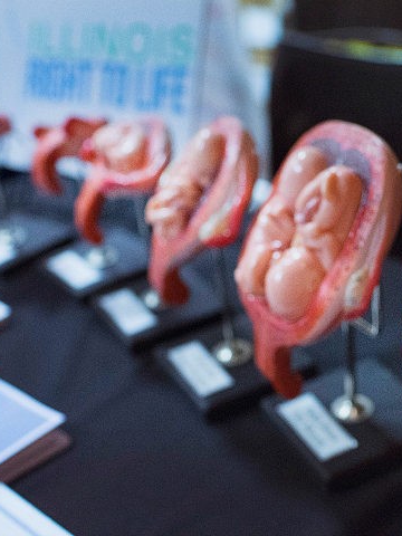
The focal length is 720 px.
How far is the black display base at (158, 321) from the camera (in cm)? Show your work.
Edge pixels: (108, 326), (212, 286)
Actual size ≈ 18.0 cm
Size in the image = √((212 - 108)² + (326 - 286)²) = 111 px
Distance from the camera = focal length × actual size / size in the image = 720 × 18.0 / 111 = 116.8 cm
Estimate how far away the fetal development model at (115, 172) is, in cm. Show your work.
Edge pixels: (168, 129), (74, 224)
Actual size ≈ 19.5 cm
Size in the image = √((168 - 74)² + (224 - 129)²) = 134 px
Distance from the camera = focal length × actual size / size in the image = 720 × 19.5 / 134 = 104.8 cm
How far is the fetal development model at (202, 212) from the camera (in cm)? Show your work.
Edge pixels: (254, 144), (148, 277)
Actual size ≈ 21.1 cm
Size in the image = √((254 - 148)² + (277 - 144)²) = 170 px
Distance from the camera = focal length × actual size / size in the image = 720 × 21.1 / 170 = 89.4 cm
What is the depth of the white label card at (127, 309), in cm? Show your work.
Edge pixels: (108, 293), (144, 331)
Actual size ≈ 8.6 cm
Size in the image = √((144 - 108)² + (331 - 293)²) = 52 px
Distance from the camera = focal length × actual size / size in the image = 720 × 8.6 / 52 = 119.1 cm
